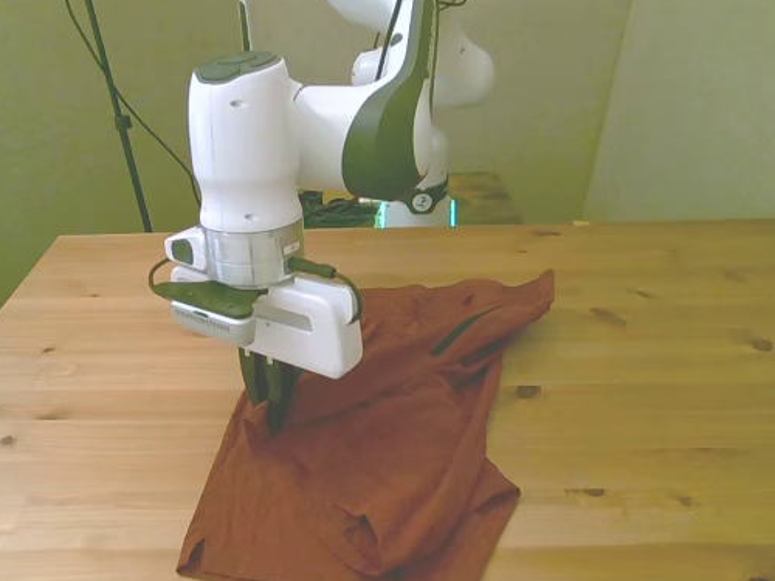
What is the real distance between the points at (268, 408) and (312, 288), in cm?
15.1
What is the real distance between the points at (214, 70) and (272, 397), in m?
0.296
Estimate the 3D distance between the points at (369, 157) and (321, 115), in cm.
5.8
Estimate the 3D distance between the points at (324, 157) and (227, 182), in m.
0.093
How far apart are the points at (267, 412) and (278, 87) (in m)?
0.304
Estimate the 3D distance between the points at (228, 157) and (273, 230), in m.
0.070
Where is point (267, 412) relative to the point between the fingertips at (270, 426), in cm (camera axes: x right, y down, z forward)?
-0.1, -1.9, -2.2
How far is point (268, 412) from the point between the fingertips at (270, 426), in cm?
3.1
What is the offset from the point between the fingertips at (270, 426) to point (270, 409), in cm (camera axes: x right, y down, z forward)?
0.3, -2.3, -2.7
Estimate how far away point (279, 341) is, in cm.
53.3
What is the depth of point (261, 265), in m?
0.498
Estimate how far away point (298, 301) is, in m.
0.502
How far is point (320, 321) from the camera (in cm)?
49.5
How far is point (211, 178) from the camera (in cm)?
47.6
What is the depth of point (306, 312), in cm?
50.1
